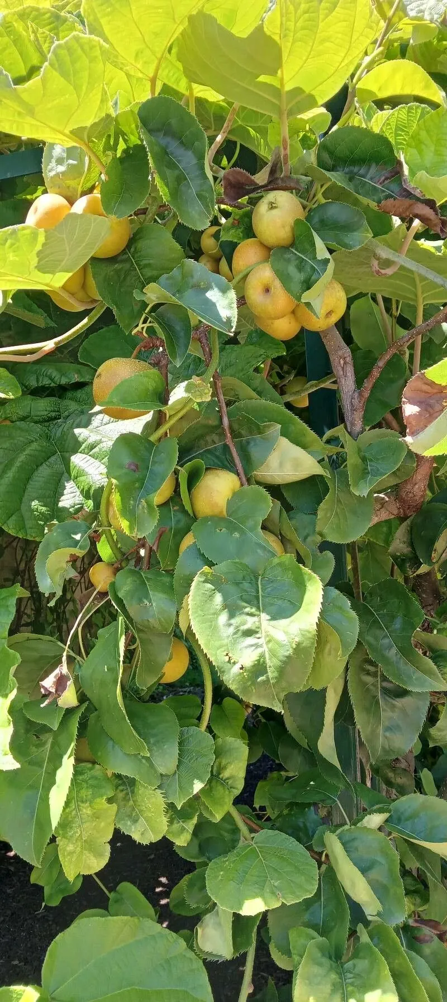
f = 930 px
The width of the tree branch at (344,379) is 17 mm.
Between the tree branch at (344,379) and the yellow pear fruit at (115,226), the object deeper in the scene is the tree branch.
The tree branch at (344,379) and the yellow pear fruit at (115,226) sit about 246 mm from each other.
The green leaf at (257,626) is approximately 102 mm in width.
